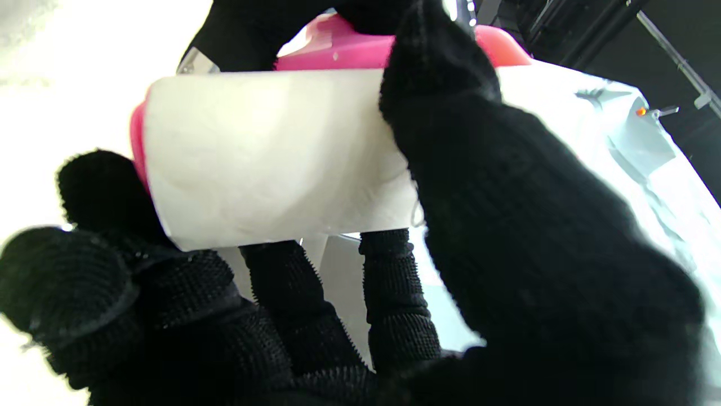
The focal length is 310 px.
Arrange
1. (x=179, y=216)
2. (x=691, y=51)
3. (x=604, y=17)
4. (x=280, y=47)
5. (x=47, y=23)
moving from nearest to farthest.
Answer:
(x=179, y=216)
(x=280, y=47)
(x=47, y=23)
(x=691, y=51)
(x=604, y=17)

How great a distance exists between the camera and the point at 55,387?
0.727 feet

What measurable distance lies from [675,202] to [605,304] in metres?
1.06

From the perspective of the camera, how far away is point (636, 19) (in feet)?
7.96

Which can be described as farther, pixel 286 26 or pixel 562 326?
pixel 286 26

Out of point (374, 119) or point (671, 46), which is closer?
point (374, 119)

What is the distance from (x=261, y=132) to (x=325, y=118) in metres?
0.02

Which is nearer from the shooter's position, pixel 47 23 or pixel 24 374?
pixel 47 23

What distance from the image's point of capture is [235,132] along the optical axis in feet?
0.24

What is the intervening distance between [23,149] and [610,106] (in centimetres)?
128.6

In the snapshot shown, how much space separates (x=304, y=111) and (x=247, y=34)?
0.04 meters

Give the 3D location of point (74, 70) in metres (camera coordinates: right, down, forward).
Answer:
(-0.169, -0.084, 0.185)

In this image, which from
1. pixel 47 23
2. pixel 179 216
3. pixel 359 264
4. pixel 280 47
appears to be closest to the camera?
pixel 179 216

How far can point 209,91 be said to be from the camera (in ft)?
0.24

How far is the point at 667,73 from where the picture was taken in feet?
7.12

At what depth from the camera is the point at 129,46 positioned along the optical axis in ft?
0.75

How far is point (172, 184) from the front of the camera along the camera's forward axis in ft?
0.24

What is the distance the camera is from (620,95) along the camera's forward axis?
0.97 metres

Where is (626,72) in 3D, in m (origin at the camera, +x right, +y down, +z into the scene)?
(2.224, -1.092, 2.441)

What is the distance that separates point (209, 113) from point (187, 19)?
301 millimetres

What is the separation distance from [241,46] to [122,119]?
0.661 ft

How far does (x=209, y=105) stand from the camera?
0.07 meters

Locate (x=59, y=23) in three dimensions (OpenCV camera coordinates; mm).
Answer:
(-163, -104, 169)
